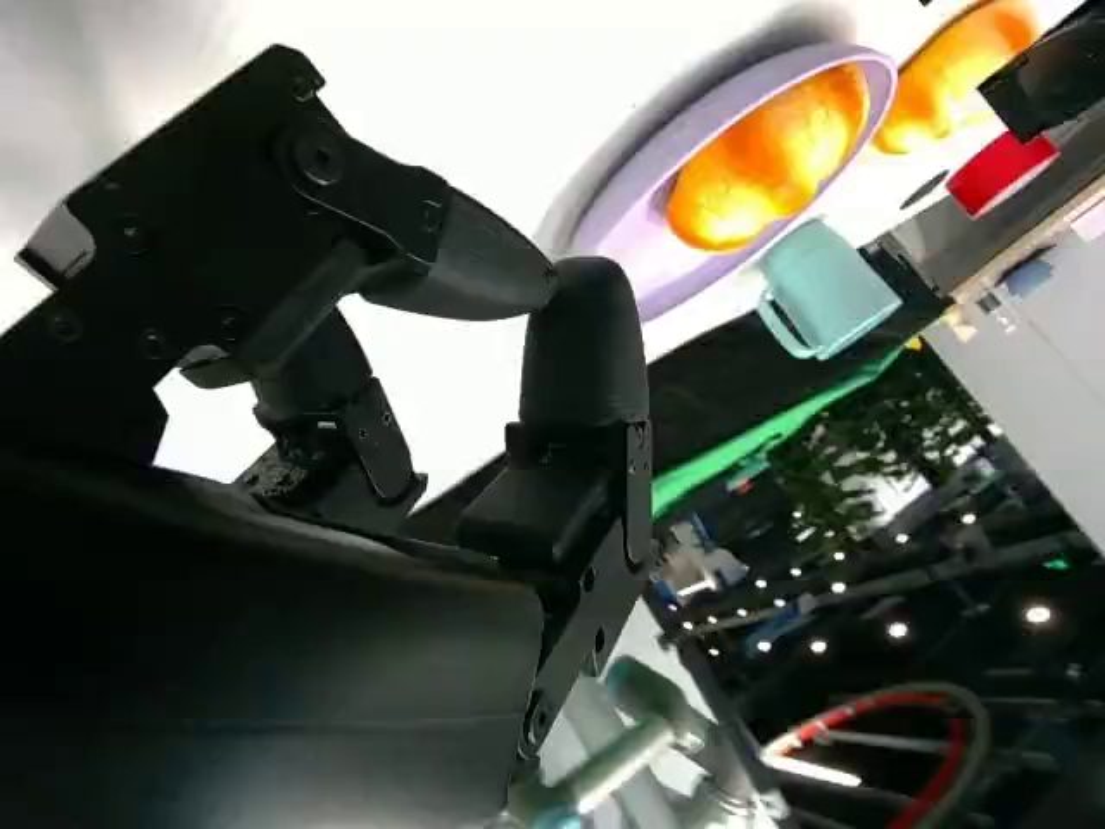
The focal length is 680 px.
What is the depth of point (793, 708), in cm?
449.2
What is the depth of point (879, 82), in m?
0.301
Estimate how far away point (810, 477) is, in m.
4.124
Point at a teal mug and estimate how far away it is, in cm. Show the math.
Position in the image: (831, 294)
Edge pixels: (771, 334), (859, 256)
Size in the image = sqrt((859 - 771)^2 + (334 - 256)^2) = 118 px
Physical size ≈ 9.1 cm
Distance from the camera = focal length * physical size / size in the image = 680 * 9.1 / 118 = 52.4 cm
